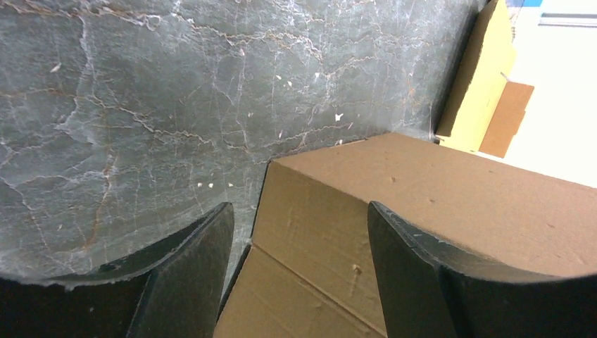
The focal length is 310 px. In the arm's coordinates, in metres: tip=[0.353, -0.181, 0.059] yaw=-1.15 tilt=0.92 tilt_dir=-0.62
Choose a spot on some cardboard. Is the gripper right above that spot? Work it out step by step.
Cardboard: at (514, 214)
Going straight down, the gripper lands at: (235, 176)
Error right in the picture ≈ 0.098 m
Error up in the picture ≈ -0.020 m
Picture right, in the arm's axes = (cos(yaw), sin(yaw)) = (cos(-1.15), sin(-1.15)) = (0.408, -0.913)
Picture up, in the arm's axes = (-sin(yaw), cos(yaw)) = (0.913, 0.408)
Move = error right * picture right + error up * picture up = 0.098 * (0.408, -0.913) + (-0.020) * (0.913, 0.408) = (0.022, -0.098) m
Target = tip + move = (0.353, -0.181) + (0.022, -0.098) = (0.375, -0.279) m
Length of the move = sqrt(0.022^2 + (-0.098)^2) = 0.100 m
Lined up (within 0.02 m)? 0.100 >= 0.02, so no
